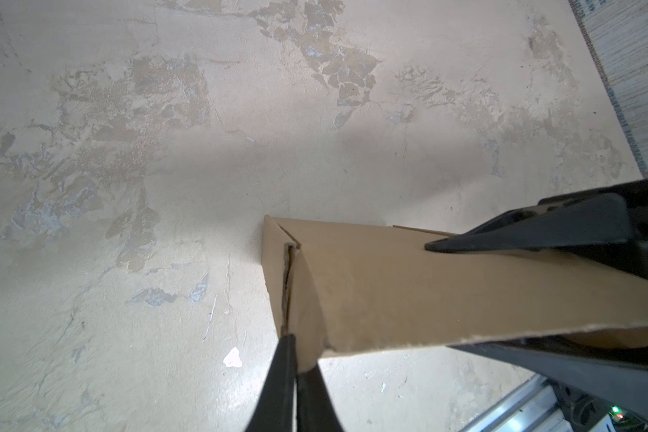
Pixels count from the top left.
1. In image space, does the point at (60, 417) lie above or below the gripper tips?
below
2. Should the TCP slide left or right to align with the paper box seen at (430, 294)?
right
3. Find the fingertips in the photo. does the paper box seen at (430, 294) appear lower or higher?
higher
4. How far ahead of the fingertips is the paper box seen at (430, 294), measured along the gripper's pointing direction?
0.7 cm
